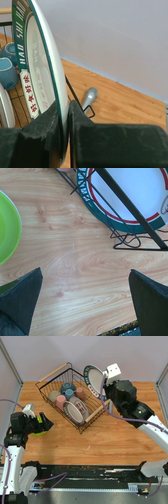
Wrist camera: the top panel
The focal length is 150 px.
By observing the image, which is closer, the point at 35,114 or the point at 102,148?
the point at 102,148

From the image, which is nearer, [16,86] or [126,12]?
[126,12]

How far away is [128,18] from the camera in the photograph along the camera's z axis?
507mm

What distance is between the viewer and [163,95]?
2.420ft

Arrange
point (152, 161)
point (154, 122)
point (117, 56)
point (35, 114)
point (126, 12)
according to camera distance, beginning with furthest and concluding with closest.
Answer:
point (154, 122)
point (117, 56)
point (126, 12)
point (35, 114)
point (152, 161)

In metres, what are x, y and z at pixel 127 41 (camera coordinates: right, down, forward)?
(0.160, -0.159, 0.569)

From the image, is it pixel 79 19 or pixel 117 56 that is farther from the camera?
pixel 117 56

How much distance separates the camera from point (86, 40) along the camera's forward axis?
61.3 centimetres

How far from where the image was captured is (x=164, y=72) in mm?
635

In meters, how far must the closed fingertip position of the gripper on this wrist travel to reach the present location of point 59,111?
0.05

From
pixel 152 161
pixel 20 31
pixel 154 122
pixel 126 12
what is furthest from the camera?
pixel 154 122

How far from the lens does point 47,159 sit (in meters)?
0.06

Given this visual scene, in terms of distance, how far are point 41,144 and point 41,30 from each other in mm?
84

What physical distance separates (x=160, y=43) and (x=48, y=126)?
57.4 cm

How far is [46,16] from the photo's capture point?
572 mm

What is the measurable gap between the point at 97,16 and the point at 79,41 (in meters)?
0.13

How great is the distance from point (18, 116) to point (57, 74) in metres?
0.47

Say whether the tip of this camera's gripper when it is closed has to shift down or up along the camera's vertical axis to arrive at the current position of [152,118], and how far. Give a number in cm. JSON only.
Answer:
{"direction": "down", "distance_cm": 13.6}

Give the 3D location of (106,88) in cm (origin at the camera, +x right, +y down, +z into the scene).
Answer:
(9.9, 2.1, 69.6)

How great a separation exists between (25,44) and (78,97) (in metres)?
0.43

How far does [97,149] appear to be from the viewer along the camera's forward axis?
1.25 inches

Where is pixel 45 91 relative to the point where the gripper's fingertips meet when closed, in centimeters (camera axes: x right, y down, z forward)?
(-3.9, -0.6, 7.0)

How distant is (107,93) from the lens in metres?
0.68

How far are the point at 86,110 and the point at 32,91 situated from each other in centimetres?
34.6

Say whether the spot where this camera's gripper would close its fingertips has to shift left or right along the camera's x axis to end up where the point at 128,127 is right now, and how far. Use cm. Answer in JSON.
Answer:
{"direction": "right", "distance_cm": 2.8}

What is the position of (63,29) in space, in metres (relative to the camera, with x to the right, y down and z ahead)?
(-0.085, -0.220, 0.596)

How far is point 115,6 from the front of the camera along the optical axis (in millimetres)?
488
